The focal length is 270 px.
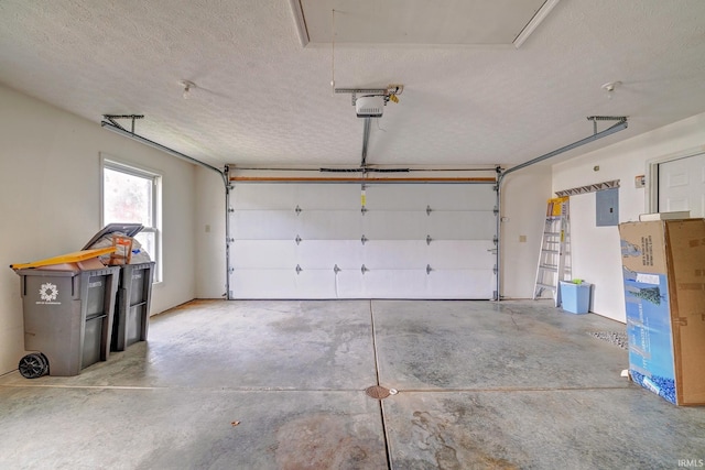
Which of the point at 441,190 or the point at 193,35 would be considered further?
the point at 441,190

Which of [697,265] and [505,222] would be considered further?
[505,222]

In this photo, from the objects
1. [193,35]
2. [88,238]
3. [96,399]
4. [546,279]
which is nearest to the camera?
[193,35]

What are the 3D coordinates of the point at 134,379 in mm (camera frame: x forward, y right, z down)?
(2355, -1876, 1245)

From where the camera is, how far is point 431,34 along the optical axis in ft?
5.64

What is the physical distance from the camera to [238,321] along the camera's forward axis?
394 cm

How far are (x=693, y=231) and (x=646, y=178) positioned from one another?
6.49ft

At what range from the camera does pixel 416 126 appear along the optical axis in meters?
3.23

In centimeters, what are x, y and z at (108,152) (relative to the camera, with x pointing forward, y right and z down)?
(336, -300, -102)

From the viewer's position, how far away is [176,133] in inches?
136

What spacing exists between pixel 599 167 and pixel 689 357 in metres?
3.17

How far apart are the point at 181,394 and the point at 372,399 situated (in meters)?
1.50

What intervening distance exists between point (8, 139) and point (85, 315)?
5.53 feet

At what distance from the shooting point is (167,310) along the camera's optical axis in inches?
175

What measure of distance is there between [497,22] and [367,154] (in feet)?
9.42

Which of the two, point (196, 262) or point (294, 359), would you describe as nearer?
point (294, 359)

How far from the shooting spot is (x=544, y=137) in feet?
11.7

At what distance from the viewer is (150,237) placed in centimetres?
420

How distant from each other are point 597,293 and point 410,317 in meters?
2.93

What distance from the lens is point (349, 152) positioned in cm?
429

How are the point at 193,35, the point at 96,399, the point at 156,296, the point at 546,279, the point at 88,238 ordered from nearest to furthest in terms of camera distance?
the point at 193,35 → the point at 96,399 → the point at 88,238 → the point at 156,296 → the point at 546,279

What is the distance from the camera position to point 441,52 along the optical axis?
188cm

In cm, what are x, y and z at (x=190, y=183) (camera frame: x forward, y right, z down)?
(501, -298, -95)
